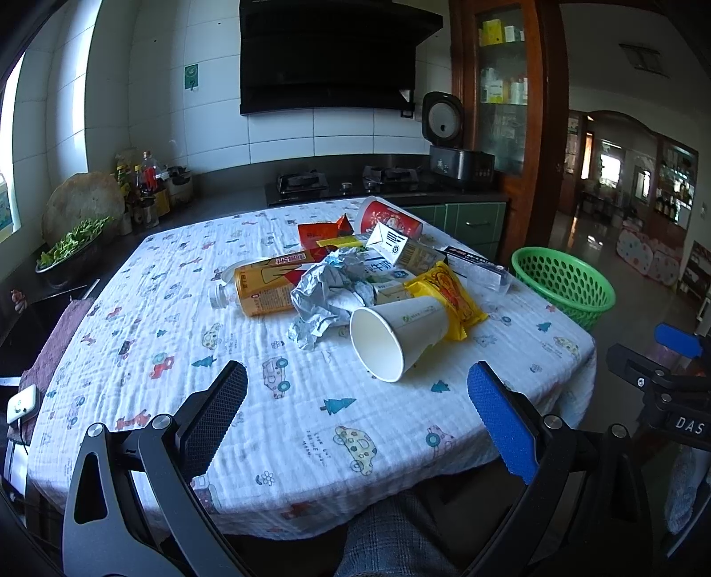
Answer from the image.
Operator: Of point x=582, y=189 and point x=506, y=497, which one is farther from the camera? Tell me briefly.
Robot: Point x=582, y=189, I'd say.
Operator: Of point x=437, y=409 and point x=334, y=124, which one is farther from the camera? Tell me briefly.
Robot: Point x=334, y=124, I'd say.
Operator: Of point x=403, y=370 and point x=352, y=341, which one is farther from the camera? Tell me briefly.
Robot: Point x=352, y=341, I'd say.
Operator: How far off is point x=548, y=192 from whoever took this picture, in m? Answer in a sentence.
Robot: It's roughly 1.085 m from the lens.
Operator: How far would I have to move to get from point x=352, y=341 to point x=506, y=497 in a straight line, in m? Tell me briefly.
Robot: Close to 0.964 m.
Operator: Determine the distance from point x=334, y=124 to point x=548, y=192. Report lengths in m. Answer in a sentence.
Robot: They're about 1.156 m apart.
